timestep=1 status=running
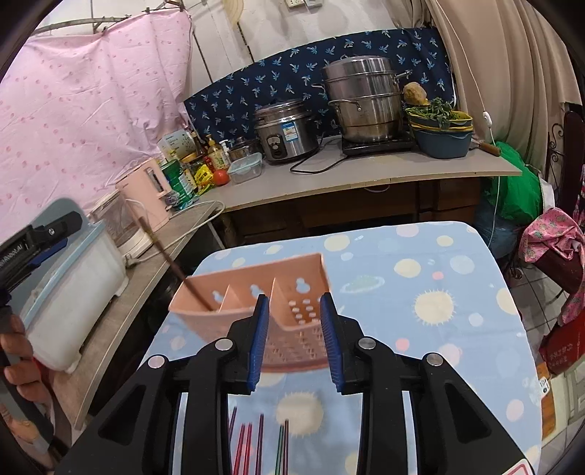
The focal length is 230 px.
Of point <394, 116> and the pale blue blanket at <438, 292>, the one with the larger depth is point <394, 116>.
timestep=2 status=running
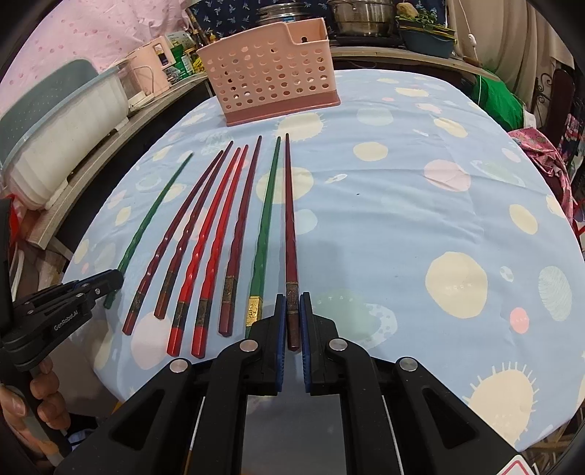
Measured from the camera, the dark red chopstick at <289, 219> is 17.1 centimeters away.
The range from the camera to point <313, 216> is 17.0 centimeters.
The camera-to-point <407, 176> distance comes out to 17.2 centimeters.
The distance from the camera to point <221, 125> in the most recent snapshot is 33.8 centimeters.
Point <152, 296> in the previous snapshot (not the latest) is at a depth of 64.0 centimeters.
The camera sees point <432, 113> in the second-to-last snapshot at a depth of 50.9 centimeters.
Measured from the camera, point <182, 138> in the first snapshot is 108.1 centimeters away.
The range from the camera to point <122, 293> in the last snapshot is 17.0 centimeters.
